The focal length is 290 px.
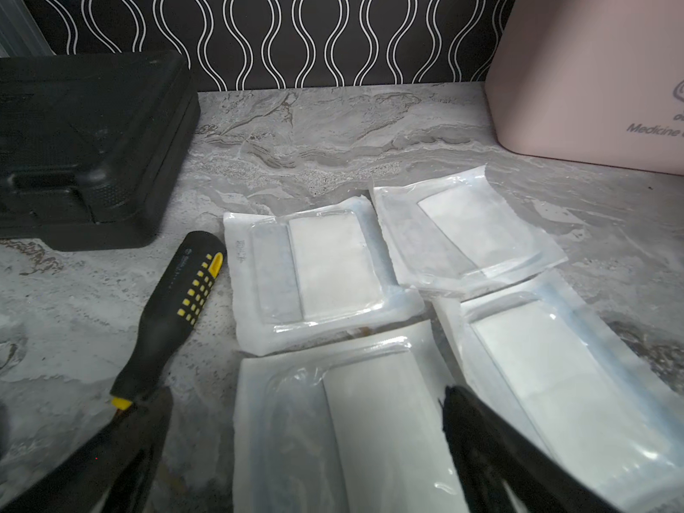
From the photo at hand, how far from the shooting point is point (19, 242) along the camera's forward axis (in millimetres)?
191

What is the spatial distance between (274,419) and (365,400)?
0.045m

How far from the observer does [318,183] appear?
25.0 cm

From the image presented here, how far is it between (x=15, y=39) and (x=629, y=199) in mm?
642

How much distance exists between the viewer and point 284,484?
125mm

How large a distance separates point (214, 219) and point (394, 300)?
0.145 meters

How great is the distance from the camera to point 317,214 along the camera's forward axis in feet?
0.728

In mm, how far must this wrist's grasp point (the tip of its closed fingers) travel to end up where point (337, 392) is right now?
53

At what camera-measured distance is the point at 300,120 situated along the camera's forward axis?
0.313 meters

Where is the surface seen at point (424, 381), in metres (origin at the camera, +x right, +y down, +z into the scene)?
(0.040, 0.059, 0.153)

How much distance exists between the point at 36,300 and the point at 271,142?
0.219 meters

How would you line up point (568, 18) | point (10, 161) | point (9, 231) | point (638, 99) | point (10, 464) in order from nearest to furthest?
point (10, 464) < point (10, 161) < point (9, 231) < point (568, 18) < point (638, 99)

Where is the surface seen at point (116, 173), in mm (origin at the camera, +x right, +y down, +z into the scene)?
(-137, -47, 158)

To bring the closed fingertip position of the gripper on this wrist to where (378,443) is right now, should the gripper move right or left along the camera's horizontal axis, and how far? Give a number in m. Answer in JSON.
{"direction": "right", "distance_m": 0.027}

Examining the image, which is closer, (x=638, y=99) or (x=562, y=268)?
(x=562, y=268)

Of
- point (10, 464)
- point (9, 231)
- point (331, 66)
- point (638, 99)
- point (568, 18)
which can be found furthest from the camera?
point (331, 66)

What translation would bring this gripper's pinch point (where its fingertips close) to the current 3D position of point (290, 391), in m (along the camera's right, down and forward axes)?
(-0.015, 0.017, 0.048)

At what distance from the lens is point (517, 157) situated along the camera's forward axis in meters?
0.290

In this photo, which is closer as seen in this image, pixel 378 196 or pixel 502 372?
pixel 502 372

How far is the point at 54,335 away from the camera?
15.3 centimetres

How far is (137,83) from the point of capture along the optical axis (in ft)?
0.707

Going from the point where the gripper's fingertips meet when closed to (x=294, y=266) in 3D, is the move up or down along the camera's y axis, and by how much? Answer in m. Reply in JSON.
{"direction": "up", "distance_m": 0.041}

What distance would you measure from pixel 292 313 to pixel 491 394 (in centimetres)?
10.7

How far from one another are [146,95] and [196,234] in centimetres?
12.7

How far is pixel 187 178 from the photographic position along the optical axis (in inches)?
9.44

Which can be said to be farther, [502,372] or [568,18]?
[568,18]

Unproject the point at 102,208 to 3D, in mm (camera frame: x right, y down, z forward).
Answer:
(-152, -28, 165)
